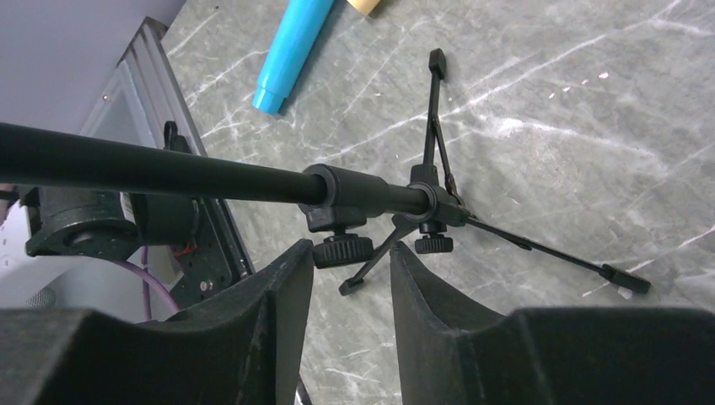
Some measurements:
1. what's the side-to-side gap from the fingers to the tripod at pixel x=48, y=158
left by 53 millimeters
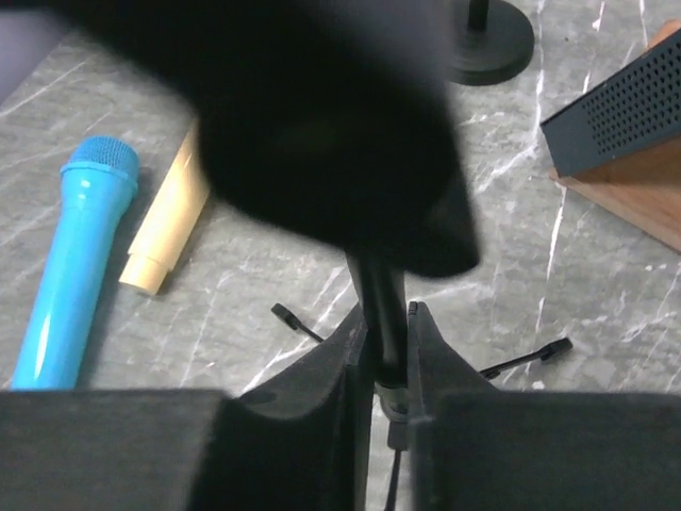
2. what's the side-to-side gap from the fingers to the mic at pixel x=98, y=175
left by 222 millimeters
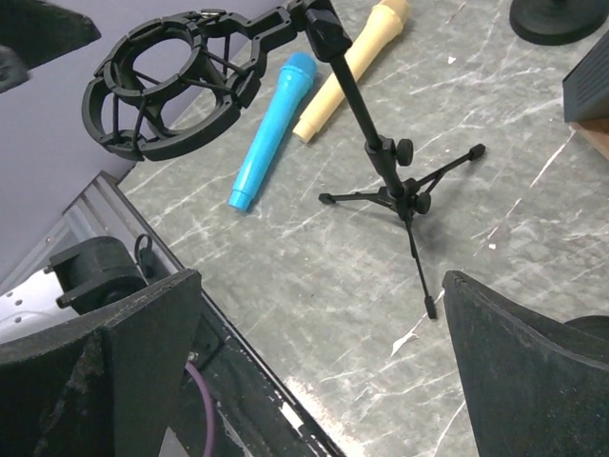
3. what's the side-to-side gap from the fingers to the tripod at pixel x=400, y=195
right by 67 millimeters
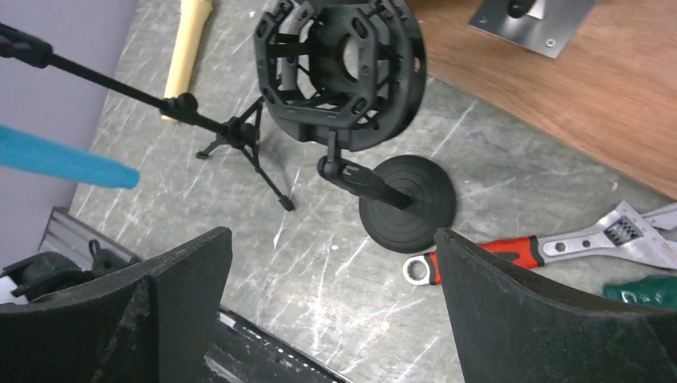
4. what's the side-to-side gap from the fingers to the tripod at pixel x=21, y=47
left by 220 millimeters
